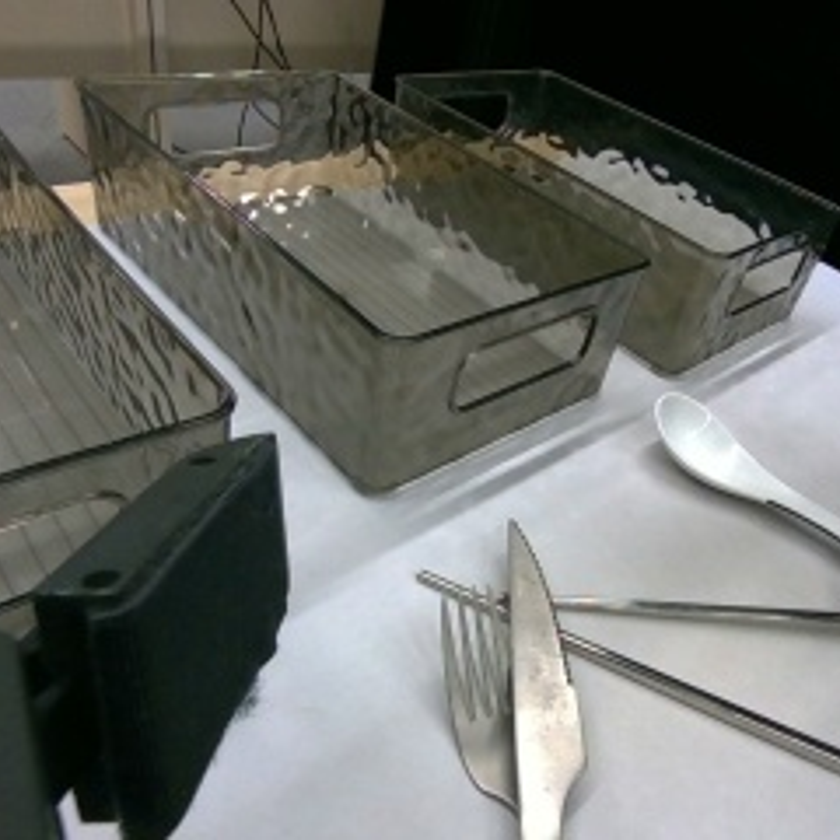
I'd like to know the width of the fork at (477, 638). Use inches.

0.7 inches.

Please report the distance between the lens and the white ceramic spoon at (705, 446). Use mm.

353 millimeters.

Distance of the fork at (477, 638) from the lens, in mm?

259 millimeters.

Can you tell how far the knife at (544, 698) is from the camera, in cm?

23.4 centimeters.

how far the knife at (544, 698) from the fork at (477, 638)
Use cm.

3.5 centimeters.

